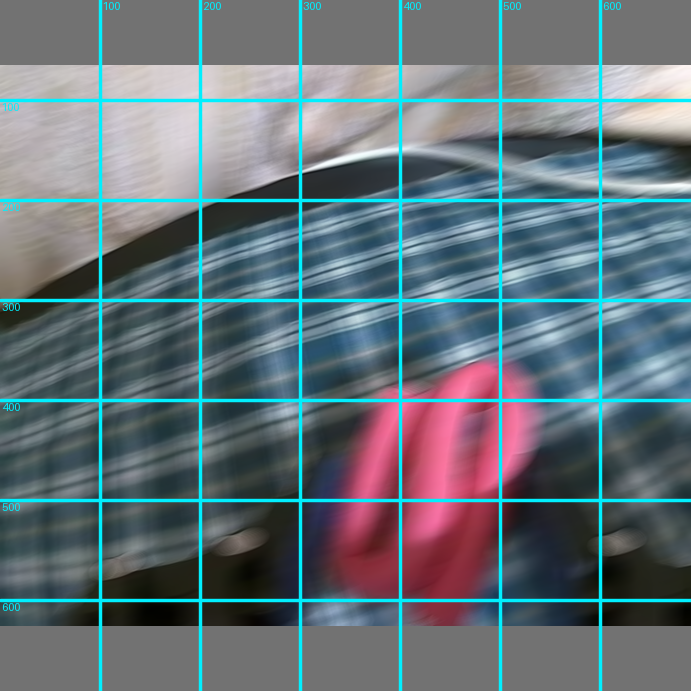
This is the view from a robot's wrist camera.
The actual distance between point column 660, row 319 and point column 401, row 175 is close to one hundred seventy-nine millimetres.
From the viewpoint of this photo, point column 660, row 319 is one hundred sixty millimetres away.
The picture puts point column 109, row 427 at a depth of one hundred eighty-one millimetres.
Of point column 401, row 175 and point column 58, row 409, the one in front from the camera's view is point column 58, row 409.
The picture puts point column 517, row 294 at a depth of one hundred eighty-five millimetres.
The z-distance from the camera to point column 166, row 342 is two hundred eight millimetres.
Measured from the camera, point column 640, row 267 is one hundred eighty-one millimetres away.
